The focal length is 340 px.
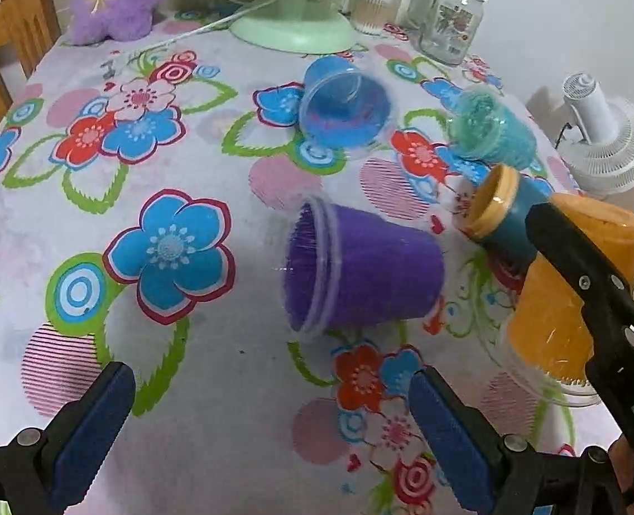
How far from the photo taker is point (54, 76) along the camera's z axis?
0.910 feet

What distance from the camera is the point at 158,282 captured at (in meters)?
0.191

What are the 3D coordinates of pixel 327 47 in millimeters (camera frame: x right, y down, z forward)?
(21, -261, 371)

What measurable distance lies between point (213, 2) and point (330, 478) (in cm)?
59.4

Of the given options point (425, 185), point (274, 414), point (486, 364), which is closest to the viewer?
point (274, 414)

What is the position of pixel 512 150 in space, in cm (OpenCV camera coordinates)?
(19.3, -10.3, 28.4)

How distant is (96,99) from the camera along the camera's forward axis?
0.265 metres

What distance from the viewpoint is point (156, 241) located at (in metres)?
0.203

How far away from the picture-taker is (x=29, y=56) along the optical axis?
0.319 m

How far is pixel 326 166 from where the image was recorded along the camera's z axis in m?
0.265

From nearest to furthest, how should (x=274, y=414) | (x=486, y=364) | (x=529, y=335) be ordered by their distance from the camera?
(x=529, y=335)
(x=274, y=414)
(x=486, y=364)

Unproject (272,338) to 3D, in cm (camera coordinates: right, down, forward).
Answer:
(-2.5, 4.6, 19.0)

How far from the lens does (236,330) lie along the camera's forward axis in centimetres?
18.8

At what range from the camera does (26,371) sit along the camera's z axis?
142 millimetres

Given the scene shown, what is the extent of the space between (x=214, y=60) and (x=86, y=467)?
0.384 m

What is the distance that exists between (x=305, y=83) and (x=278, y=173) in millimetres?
85

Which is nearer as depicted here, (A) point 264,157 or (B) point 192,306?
(B) point 192,306

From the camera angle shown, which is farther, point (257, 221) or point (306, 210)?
point (257, 221)

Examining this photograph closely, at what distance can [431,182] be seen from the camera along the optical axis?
0.930 feet

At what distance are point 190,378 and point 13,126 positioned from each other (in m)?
0.321

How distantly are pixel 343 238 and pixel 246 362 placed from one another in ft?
0.291

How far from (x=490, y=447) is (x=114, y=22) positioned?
0.511 meters

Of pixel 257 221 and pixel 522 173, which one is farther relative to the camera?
pixel 522 173
